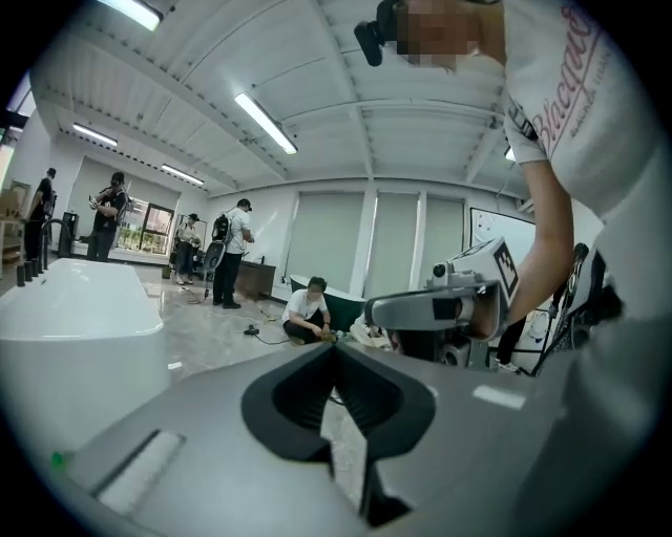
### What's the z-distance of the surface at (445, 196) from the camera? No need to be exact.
236 cm.

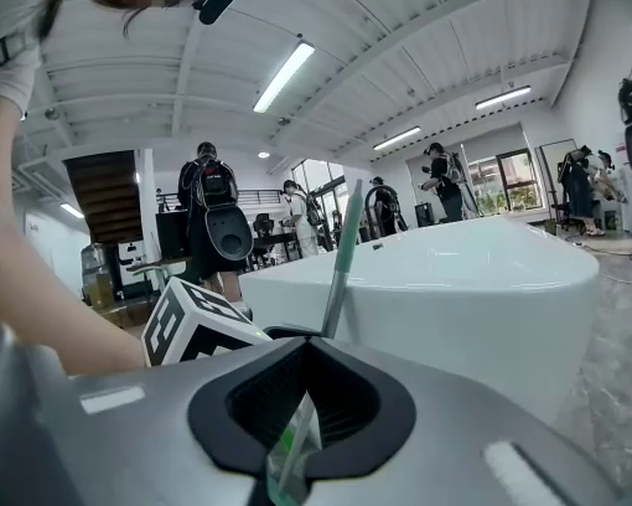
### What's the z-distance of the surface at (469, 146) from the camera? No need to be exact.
372 cm.

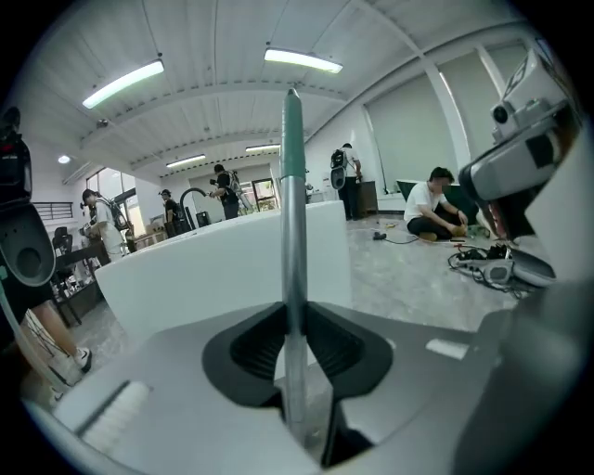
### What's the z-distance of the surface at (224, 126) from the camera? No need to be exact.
266 cm.

